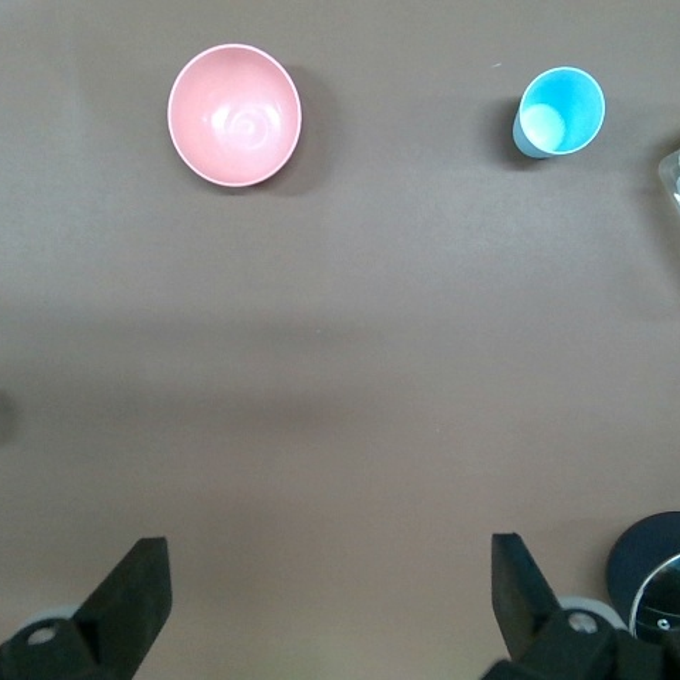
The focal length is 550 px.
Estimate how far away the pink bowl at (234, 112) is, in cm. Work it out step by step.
Real size ≈ 13.1 cm
Edges: (185, 66), (282, 163)
Apparent size = sqrt((282 - 185)^2 + (163 - 66)^2) = 137 px
Depth = focal length * real size / apparent size = 550 * 13.1 / 137 = 52.6 cm
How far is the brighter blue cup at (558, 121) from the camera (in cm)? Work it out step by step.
Real size ≈ 8.4 cm
Edges: (558, 67), (558, 155)
Apparent size = 155 - 67 = 88 px
Depth = focal length * real size / apparent size = 550 * 8.4 / 88 = 52.5 cm
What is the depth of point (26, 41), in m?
0.579
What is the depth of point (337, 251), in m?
0.600
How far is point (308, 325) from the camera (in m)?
0.616
